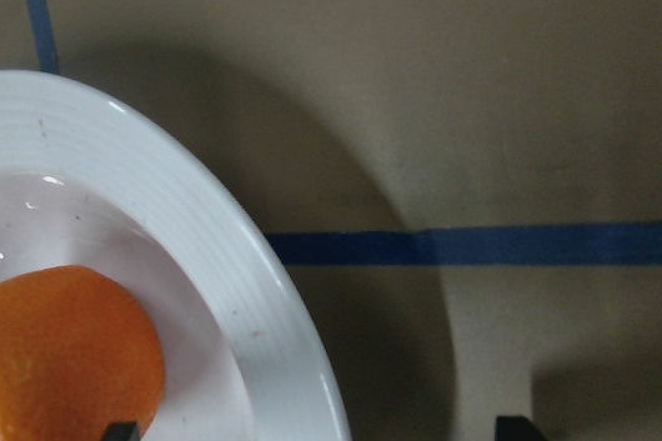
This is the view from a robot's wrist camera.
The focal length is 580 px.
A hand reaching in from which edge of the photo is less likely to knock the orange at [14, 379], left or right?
Right.

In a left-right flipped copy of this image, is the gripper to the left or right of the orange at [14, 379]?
Left.

